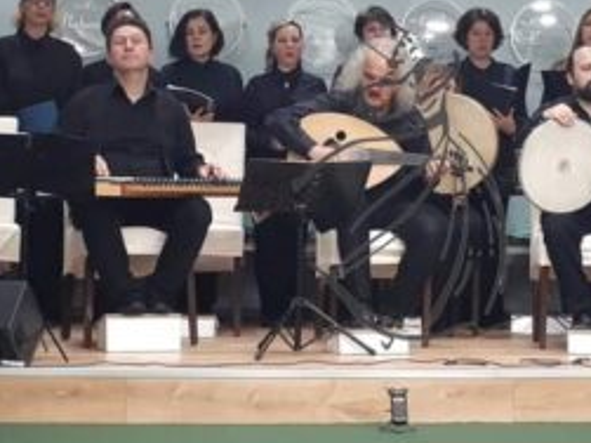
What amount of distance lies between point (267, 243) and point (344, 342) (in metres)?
1.46

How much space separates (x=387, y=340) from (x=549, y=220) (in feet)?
3.19

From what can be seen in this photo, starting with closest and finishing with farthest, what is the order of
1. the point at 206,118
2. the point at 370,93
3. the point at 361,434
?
the point at 361,434 → the point at 370,93 → the point at 206,118

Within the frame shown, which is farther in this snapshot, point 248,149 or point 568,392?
point 248,149

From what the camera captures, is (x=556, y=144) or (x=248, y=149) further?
(x=248, y=149)

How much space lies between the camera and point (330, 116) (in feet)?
22.0

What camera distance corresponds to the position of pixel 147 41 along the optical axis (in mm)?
6922

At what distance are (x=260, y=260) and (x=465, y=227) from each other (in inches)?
57.2

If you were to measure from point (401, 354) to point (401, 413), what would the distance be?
100 centimetres

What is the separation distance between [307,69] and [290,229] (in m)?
1.71

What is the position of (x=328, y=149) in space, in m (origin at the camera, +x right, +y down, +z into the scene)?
(0.14, -0.31, 6.60)

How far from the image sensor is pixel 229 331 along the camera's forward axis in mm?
7904

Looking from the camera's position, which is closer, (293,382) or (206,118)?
(293,382)

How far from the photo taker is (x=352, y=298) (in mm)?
6921

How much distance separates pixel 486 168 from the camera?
6557 mm

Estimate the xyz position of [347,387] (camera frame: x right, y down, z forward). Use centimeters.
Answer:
(20, 64, 600)

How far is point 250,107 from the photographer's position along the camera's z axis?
8.27 metres

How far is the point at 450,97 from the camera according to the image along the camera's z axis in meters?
6.52

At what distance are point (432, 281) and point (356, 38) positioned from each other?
193 cm

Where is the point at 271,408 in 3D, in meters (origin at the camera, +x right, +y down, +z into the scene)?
(-0.09, 0.73, 6.01)

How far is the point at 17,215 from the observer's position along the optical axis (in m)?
6.92

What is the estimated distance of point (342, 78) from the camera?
7006 mm

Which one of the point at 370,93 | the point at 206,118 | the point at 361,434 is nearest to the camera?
the point at 361,434
